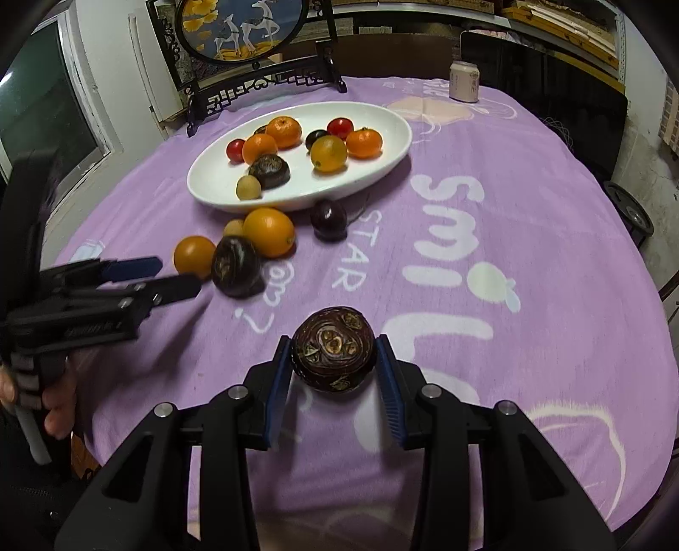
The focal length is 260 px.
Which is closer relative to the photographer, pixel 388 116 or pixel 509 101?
pixel 388 116

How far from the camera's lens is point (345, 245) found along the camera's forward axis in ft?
0.635

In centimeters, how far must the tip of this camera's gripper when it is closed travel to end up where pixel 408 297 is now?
5.9

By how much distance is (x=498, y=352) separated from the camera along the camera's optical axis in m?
0.126

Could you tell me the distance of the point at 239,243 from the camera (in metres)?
0.162

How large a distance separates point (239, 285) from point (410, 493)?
0.152 meters

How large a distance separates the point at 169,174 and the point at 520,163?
19.99 inches

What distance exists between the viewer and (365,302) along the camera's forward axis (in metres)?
0.162

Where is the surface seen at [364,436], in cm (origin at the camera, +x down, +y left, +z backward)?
(7.9, -1.4, -11.1)

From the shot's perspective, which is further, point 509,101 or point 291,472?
point 509,101

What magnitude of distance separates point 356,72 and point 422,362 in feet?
4.249

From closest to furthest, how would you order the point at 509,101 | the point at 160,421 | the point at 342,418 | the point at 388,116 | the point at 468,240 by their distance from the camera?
the point at 160,421
the point at 342,418
the point at 468,240
the point at 388,116
the point at 509,101

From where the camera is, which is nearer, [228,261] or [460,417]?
[460,417]

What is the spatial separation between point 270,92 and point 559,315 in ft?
2.315

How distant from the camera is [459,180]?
0.740ft

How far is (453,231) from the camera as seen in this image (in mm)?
187

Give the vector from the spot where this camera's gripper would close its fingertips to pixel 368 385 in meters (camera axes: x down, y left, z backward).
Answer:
(0.021, -0.016, 0.000)

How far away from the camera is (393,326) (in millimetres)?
149

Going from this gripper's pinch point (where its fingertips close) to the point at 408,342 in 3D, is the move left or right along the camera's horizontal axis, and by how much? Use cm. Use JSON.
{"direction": "right", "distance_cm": 4.0}

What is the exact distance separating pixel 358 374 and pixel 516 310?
0.113 m

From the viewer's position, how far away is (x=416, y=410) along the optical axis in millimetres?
69

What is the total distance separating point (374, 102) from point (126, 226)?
46.5 cm

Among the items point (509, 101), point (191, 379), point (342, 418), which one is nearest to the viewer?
point (342, 418)

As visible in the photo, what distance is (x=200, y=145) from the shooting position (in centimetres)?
37.8

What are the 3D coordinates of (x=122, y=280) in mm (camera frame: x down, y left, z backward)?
(3, 180, -166)

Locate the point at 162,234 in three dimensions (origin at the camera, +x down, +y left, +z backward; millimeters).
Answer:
(-47, 191, -239)

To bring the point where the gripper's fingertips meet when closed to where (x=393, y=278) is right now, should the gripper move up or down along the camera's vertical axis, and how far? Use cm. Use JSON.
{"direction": "up", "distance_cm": 3.5}
